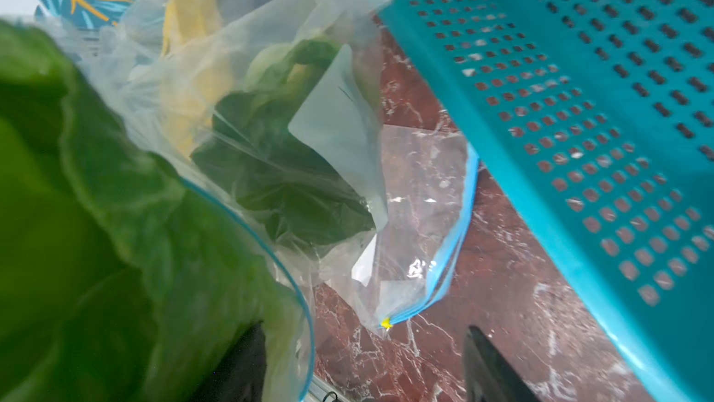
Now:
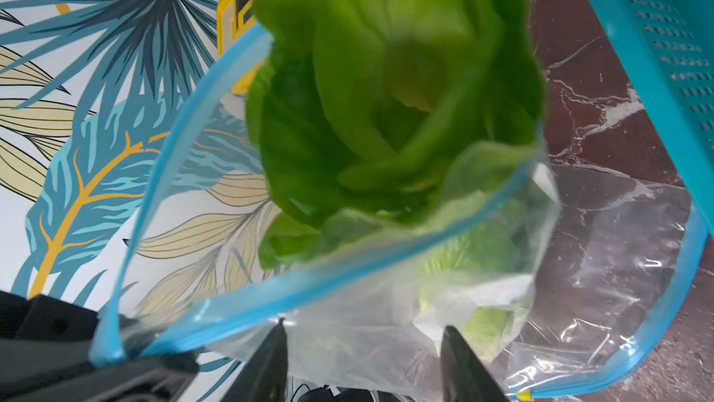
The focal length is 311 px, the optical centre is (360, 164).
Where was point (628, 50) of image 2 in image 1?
[387, 15]
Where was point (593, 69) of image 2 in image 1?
hidden
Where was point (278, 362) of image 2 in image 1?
on the gripper
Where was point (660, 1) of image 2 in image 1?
out of view
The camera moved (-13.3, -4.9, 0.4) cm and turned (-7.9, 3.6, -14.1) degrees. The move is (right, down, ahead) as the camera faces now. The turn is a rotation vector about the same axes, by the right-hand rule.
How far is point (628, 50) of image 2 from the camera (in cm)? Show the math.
In image 1: (387, 15)
Lens distortion: small, but non-square pixels can throw off triangulation
Estimated depth ≈ 18.9 cm
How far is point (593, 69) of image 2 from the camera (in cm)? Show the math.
In image 1: hidden, so can't triangulate
Estimated depth ≈ 29.0 cm
